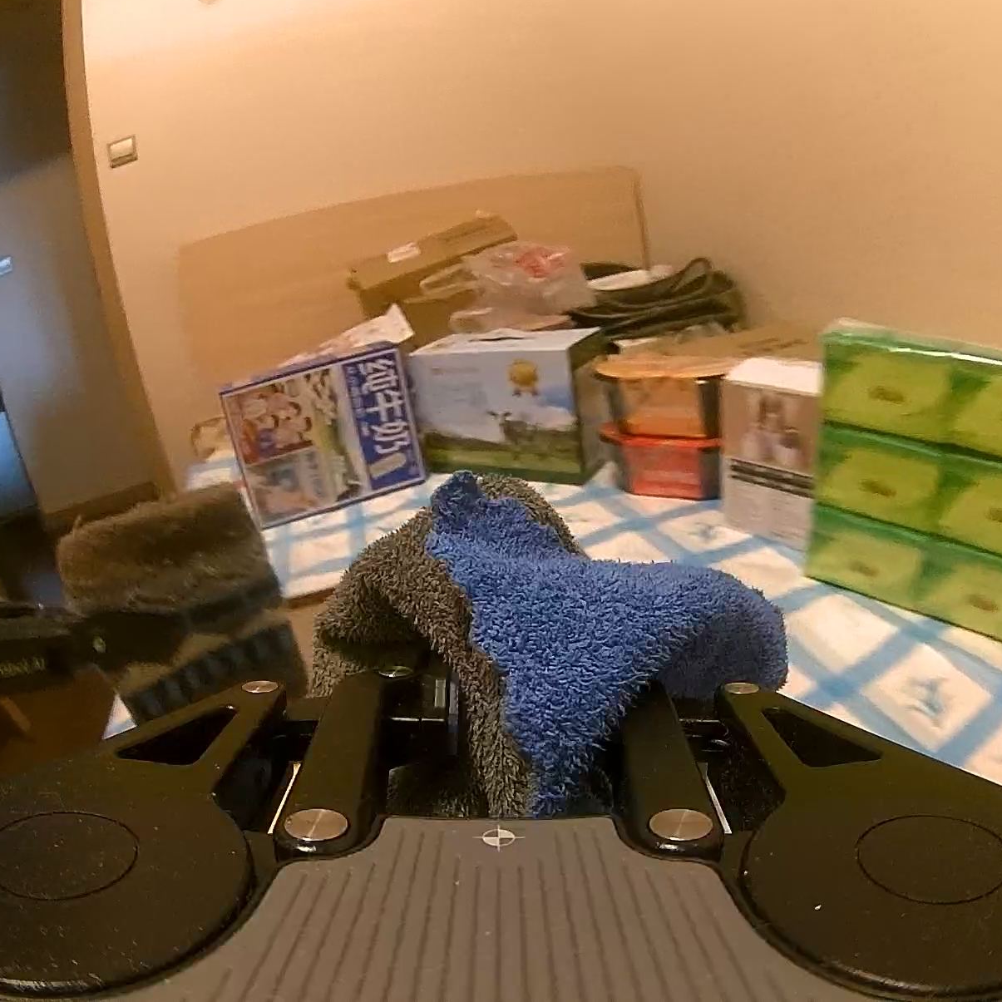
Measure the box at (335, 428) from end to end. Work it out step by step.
True size ~ 27.7 cm
Edges: (237, 457), (411, 407)
Size in pixels = sqrt((411 - 237)**2 + (457 - 407)**2) = 181 px
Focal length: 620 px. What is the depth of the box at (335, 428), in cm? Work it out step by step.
Distance = focal length * true size / size in pixels = 620 * 27.7 / 181 = 94.9 cm
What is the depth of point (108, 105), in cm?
122.1
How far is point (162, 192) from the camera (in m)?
1.371
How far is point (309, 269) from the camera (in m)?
1.512
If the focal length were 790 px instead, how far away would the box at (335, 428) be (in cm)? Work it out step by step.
Distance = focal length * true size / size in pixels = 790 * 27.7 / 181 = 120.9 cm
